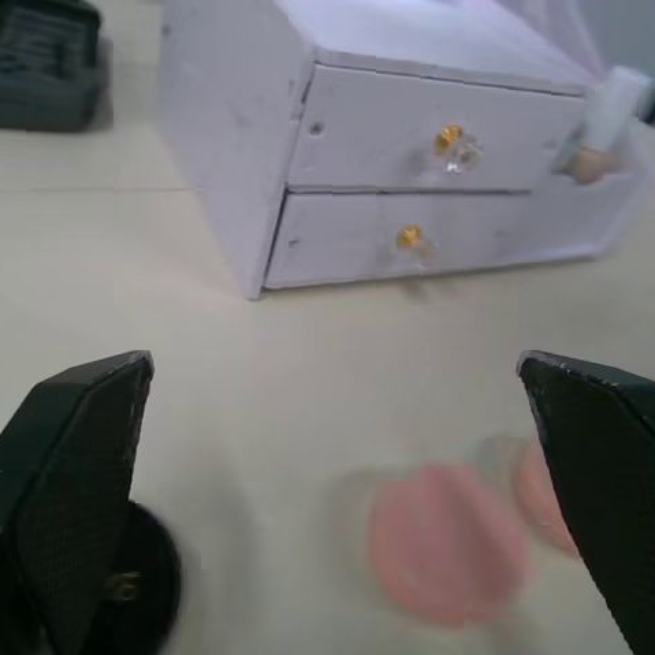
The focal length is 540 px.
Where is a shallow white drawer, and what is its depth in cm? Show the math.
Position in the image: (372, 126)
Edges: (431, 188), (442, 82)
Apparent span = √((442 − 431)² + (188 − 82)²) = 107 px
True span ≈ 4.8 cm
Depth = focal length × true span / apparent span = 540 × 4.8 / 107 = 24.2 cm
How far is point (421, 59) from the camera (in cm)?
22.5
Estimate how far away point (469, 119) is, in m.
0.24
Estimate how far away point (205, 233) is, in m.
0.33
